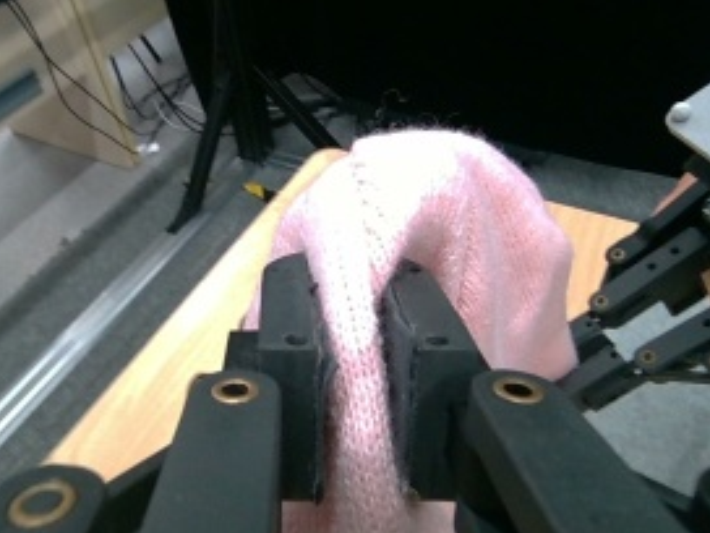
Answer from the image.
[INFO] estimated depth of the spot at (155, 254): 1.37 meters
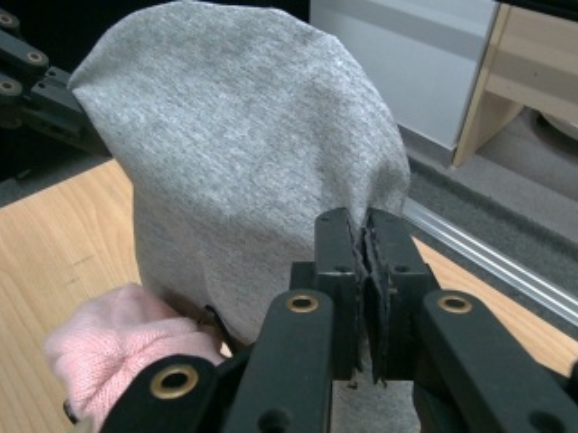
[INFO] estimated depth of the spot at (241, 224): 0.14 meters
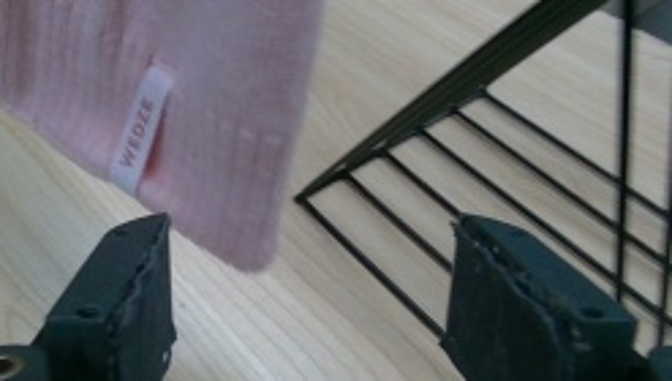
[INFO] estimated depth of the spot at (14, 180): 0.31 meters
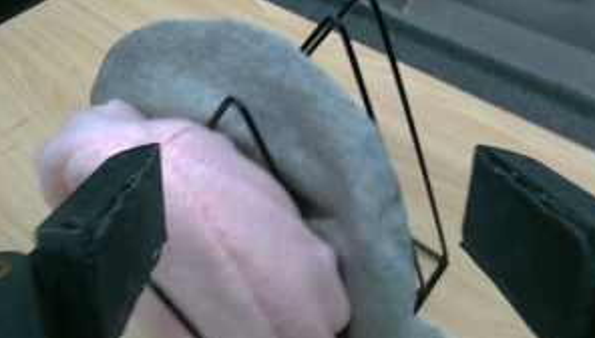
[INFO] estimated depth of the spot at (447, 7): 1.46 meters
